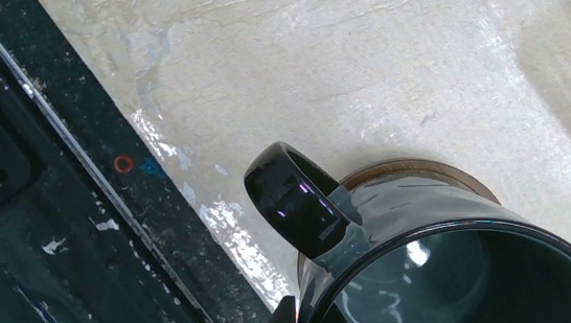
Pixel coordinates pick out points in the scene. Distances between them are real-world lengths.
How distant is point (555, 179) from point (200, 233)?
183 mm

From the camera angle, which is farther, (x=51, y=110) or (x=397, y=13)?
(x=51, y=110)

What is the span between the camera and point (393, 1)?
0.703 ft

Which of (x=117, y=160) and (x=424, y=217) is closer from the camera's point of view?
(x=424, y=217)

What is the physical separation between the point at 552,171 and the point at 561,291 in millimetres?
107

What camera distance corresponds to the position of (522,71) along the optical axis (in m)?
0.213

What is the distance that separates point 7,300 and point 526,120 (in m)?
0.278

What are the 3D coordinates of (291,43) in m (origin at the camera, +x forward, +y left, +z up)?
(0.220, -0.003, 0.056)

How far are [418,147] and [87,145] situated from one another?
166 millimetres

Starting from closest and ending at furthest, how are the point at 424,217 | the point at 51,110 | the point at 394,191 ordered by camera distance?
1. the point at 424,217
2. the point at 394,191
3. the point at 51,110

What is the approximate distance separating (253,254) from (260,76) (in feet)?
0.293

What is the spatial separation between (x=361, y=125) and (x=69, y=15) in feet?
0.488

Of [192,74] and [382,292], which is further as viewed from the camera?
[192,74]

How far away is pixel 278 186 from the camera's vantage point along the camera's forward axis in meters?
0.117

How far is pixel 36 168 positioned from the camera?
9.02 inches

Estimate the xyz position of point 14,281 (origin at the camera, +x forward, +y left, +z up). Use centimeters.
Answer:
(23.7, 13.9, -6.2)

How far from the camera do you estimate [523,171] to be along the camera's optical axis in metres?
0.219

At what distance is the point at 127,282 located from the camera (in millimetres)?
237

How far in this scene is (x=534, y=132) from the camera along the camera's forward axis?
0.709 feet

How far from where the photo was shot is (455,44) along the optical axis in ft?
0.703

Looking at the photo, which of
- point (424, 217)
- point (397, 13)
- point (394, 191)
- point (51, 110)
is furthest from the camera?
point (51, 110)

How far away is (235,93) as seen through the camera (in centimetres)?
22.5

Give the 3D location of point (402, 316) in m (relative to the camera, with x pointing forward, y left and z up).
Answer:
(0.171, -0.046, -0.060)
